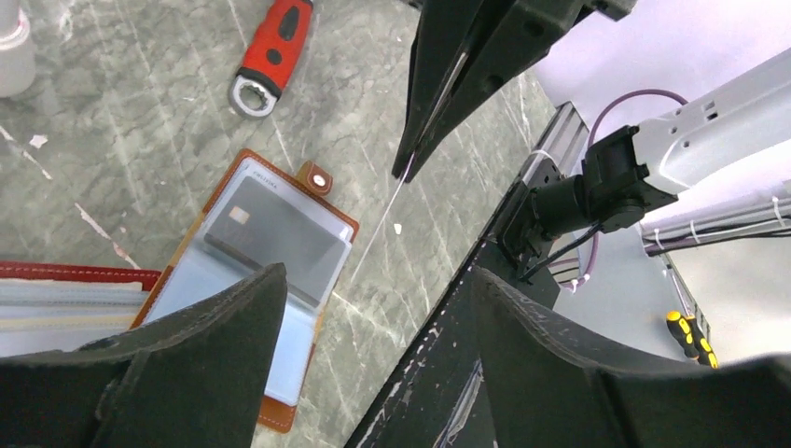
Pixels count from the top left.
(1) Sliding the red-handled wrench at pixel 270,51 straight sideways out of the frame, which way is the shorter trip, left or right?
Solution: left
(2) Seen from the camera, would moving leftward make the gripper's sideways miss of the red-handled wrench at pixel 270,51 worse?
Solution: no
